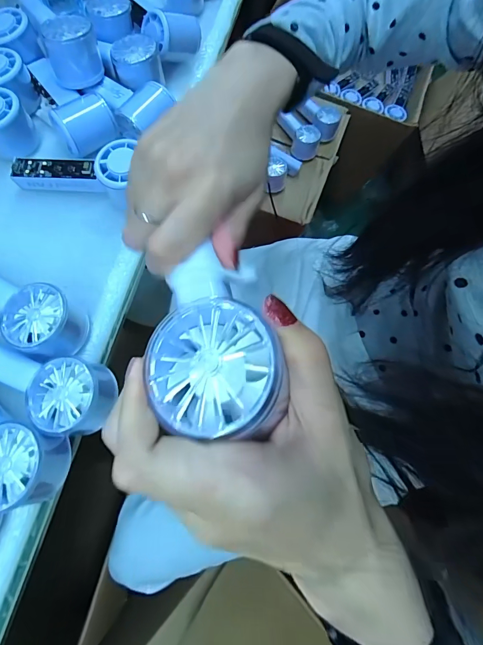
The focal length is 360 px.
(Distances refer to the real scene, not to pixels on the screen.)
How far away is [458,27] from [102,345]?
1.243 feet

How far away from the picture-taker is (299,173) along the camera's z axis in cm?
76.8

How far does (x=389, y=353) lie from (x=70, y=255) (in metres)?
0.333

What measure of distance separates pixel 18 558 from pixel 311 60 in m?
0.431

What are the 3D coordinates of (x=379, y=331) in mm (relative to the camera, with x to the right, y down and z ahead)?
(133, 0, 394)

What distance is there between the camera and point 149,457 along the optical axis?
0.131 m

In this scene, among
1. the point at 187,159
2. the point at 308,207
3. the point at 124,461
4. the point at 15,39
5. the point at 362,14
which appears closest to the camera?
the point at 124,461

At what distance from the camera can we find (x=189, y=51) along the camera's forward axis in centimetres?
38.9

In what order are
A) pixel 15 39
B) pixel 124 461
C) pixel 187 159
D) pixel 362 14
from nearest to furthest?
pixel 124 461, pixel 187 159, pixel 362 14, pixel 15 39

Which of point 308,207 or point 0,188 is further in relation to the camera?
point 308,207

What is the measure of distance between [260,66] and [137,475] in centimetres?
21.9

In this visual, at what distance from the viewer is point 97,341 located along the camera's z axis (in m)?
0.344

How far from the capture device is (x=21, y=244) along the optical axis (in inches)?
13.46

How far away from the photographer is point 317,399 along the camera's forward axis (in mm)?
153

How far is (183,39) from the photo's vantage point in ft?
1.226

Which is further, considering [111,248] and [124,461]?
[111,248]

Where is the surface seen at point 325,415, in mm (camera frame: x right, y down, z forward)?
(30, 32, 156)

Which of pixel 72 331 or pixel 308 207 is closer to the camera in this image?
pixel 72 331

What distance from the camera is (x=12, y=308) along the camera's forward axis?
0.284m

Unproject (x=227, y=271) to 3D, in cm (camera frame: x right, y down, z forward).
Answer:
(-0.8, -2.7, 17.6)

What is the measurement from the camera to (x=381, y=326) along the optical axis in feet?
1.290

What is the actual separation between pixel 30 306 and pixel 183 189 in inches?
7.98

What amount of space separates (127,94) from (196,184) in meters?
0.285
